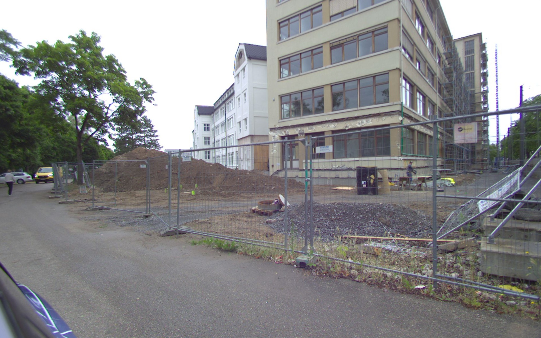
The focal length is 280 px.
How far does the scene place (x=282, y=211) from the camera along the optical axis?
327 inches

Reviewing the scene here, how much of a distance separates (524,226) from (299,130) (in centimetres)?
2362

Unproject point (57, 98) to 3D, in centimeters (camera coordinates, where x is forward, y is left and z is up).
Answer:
(2260, 1678, 545)

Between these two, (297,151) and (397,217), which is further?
(297,151)

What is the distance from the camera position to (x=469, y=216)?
23.8 feet

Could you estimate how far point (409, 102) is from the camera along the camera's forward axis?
1018 inches

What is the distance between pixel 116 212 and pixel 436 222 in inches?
428

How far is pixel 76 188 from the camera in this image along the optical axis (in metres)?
20.0

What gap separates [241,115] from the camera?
44.6 m

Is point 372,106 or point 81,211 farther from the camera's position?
point 372,106

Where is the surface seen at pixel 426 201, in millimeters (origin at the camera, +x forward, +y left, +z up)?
(12047, -6877, -1379)

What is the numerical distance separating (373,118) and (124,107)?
19243 mm

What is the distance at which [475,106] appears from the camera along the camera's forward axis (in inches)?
2411

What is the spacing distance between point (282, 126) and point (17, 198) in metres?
21.5

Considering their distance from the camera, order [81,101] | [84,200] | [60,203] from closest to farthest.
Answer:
1. [60,203]
2. [84,200]
3. [81,101]

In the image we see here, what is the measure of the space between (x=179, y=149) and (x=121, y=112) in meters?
16.0

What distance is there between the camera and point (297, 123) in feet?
91.8

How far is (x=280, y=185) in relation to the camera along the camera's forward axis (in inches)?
747

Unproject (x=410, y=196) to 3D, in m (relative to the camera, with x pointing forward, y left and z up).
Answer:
(13.58, -6.97, -1.35)

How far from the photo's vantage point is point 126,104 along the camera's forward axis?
21007 mm

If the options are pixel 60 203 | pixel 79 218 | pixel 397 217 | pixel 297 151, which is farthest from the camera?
pixel 297 151

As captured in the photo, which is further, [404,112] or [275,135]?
[275,135]

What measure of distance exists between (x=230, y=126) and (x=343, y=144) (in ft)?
135
